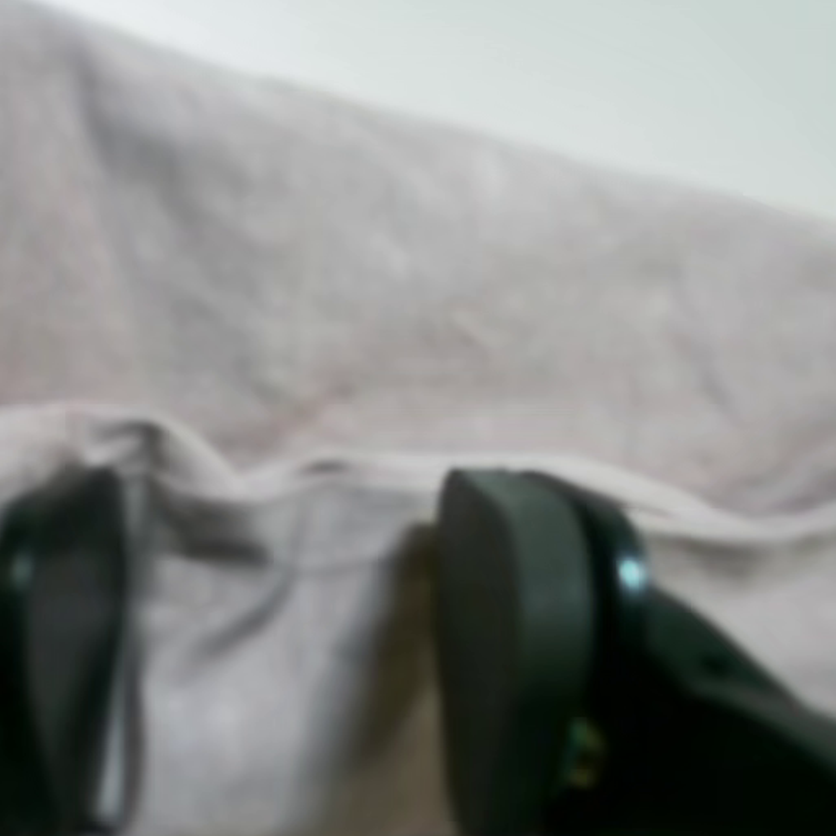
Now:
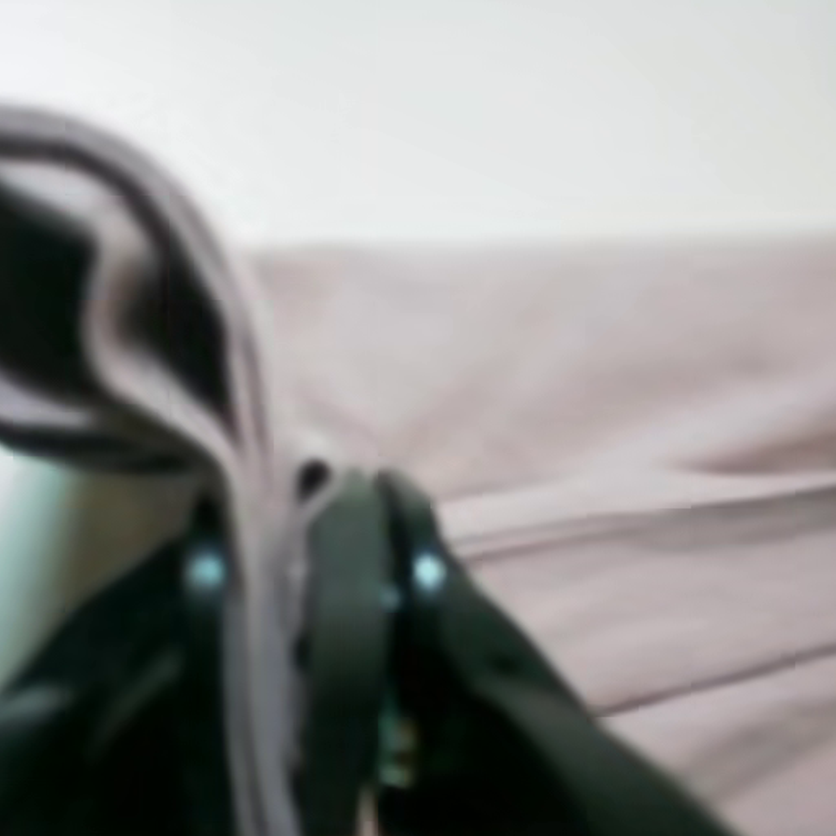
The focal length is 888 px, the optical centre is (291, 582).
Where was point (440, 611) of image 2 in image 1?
on the gripper
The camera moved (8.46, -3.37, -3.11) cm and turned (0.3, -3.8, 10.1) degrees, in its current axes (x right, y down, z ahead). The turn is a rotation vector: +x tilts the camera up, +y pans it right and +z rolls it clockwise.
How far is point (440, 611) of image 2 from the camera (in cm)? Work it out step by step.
In image 1: it moves with the camera, so can't triangulate
Depth ≈ 9.5 cm
